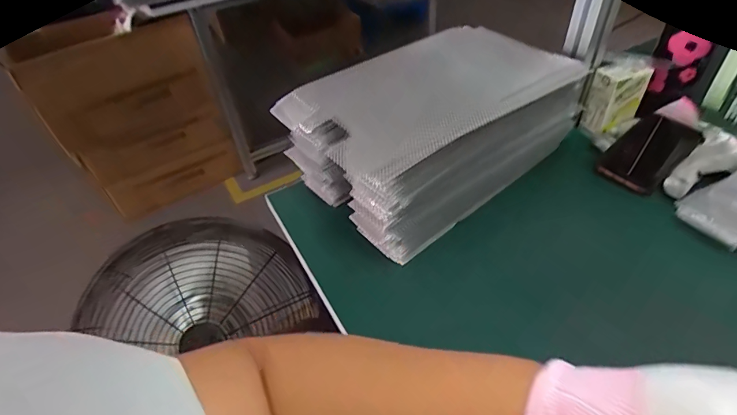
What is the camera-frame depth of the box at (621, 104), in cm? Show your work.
Edges: (626, 65), (598, 134)
Physical span parallel to the image plane ≈ 11.1 cm
Apparent span = √((626 − 598)² + (134 − 65)²) = 74 px
Focal length ≈ 430 px
Distance from the camera = focal length × physical span / apparent span = 430 × 11.1 / 74 = 64.5 cm
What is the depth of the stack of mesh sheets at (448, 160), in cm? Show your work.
Edges: (357, 229), (579, 60)
Physical span parallel to the image plane ≈ 39.3 cm
Apparent span = √((579 − 357)² + (229 − 60)²) = 279 px
Distance from the camera = focal length × physical span / apparent span = 430 × 39.3 / 279 = 60.6 cm
